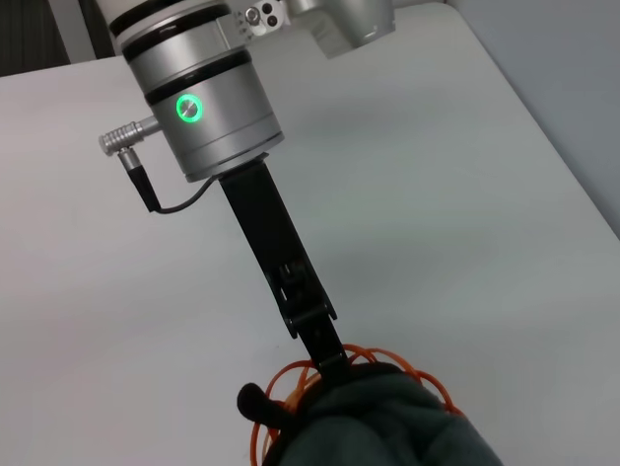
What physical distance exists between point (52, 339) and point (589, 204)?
469 millimetres

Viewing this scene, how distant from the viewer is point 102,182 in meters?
0.546

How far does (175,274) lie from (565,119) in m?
0.398

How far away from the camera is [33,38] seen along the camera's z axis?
183.2 centimetres

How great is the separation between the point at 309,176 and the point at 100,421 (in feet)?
0.877

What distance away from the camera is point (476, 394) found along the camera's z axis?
0.483m

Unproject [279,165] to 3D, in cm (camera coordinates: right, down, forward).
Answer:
(-2.8, -6.3, 56.5)

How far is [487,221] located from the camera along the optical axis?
0.542 meters

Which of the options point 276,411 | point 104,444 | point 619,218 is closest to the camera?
point 276,411

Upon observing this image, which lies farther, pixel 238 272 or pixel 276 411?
pixel 238 272

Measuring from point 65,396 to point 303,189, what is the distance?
0.847 ft

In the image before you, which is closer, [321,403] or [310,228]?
[321,403]

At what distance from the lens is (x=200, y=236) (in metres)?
0.523

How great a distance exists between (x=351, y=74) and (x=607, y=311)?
0.317 m

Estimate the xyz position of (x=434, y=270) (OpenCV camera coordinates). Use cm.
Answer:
(10.5, 3.1, 52.3)

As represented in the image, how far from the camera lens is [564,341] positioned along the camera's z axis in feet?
1.649

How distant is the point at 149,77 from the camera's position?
0.266 m

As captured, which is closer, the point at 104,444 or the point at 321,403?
the point at 321,403

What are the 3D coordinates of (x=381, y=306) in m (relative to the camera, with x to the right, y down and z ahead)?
(0.059, 0.061, 0.508)

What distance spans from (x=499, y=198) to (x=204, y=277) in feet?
0.881

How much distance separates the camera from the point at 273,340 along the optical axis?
0.490 metres

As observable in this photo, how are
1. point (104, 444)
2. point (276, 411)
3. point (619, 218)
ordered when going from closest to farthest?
point (276, 411), point (104, 444), point (619, 218)

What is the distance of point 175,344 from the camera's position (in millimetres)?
485
